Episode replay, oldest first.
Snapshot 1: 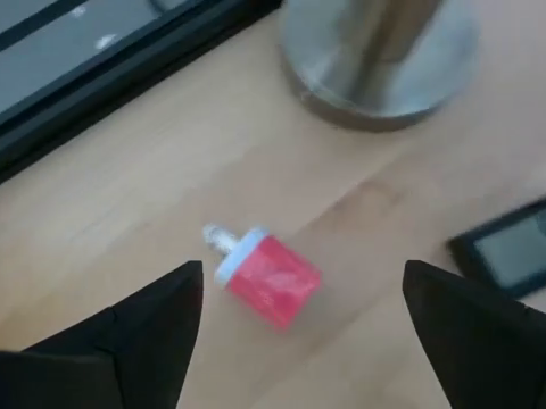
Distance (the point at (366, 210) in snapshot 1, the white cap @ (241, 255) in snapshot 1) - 69 millimeters
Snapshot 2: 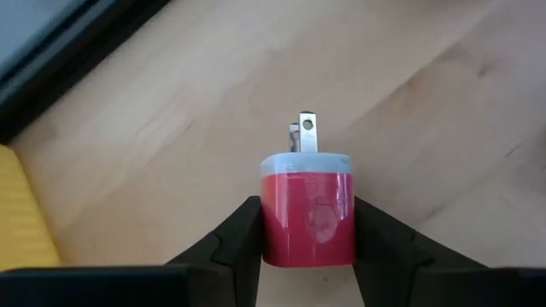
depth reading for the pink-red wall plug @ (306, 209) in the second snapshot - 80 millimeters
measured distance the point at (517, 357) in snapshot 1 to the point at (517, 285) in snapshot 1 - 104 millimeters
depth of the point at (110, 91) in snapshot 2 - 143 millimeters
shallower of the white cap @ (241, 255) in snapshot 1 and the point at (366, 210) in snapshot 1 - The white cap @ (241, 255) in snapshot 1
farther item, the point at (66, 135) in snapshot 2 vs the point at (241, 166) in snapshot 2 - The point at (66, 135) in snapshot 2
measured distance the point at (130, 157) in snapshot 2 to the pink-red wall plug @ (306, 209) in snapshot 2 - 95 millimeters
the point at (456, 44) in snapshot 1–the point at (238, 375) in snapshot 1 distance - 185 millimeters
